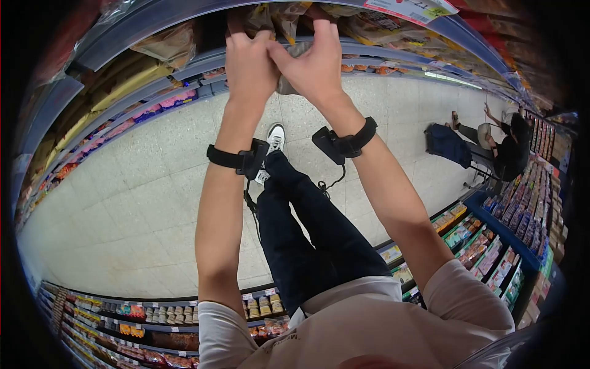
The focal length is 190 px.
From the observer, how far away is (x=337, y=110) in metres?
0.245

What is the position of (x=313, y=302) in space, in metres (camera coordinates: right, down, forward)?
(0.041, 0.319, 0.433)

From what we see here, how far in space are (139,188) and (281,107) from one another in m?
1.091

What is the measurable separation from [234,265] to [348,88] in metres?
1.193

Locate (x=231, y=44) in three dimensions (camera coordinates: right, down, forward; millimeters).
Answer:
(-103, -212, 217)

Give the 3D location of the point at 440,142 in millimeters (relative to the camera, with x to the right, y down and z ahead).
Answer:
(1242, -360, 1285)

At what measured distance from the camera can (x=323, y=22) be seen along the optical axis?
0.180 m

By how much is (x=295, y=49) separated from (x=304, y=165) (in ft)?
3.361

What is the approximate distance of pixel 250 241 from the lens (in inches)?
53.28

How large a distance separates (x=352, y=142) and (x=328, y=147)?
2.30 inches

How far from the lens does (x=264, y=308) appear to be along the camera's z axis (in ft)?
4.673

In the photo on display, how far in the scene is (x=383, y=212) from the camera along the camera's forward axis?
0.296 metres

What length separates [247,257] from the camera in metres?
1.384

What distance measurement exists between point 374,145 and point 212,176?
0.240 meters

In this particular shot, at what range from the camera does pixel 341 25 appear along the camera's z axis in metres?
0.320

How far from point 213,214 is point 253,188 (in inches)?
39.93

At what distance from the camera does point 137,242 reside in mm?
1053

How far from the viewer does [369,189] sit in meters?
0.300
